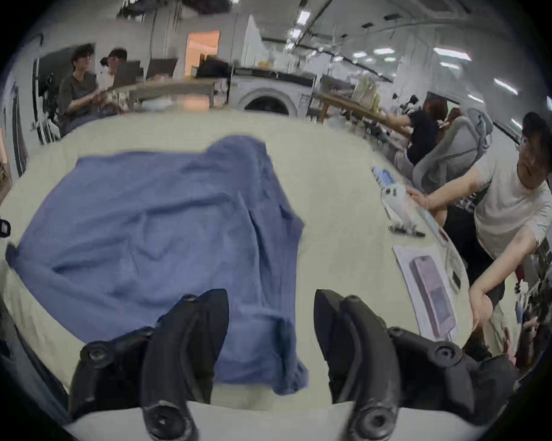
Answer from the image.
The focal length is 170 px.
Measured in 3D, the distance from the surface at (217, 152) to the surface at (228, 250) is 0.211 metres.
The z-distance from the camera to the surface at (172, 160) is 0.313 metres.
Seen from the camera, the surface at (308, 182) lies at a depth of 0.367 metres.
Between the surface at (390, 256) and the surface at (228, 250), the one that lies farther from the camera is the surface at (390, 256).
The surface at (217, 152) is at a depth of 0.315 metres.
In camera coordinates, the surface at (268, 193) has a depth of 0.289 metres.
In camera coordinates, the surface at (308, 188) has a depth of 0.350 metres.
The distance of the surface at (268, 193) from the surface at (308, 182) is about 0.120 metres.
